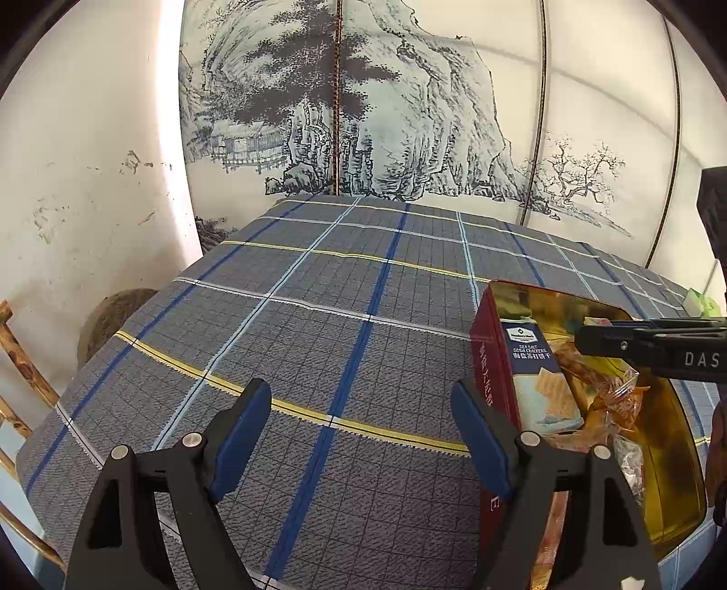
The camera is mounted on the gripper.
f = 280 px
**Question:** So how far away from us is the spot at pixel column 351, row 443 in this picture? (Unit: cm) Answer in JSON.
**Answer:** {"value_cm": 15.5}

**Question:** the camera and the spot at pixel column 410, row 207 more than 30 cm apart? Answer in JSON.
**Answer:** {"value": true}

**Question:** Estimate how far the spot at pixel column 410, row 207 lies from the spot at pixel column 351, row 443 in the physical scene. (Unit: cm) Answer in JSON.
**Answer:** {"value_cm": 48.3}

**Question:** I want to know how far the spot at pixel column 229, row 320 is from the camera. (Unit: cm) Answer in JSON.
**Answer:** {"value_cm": 24.0}

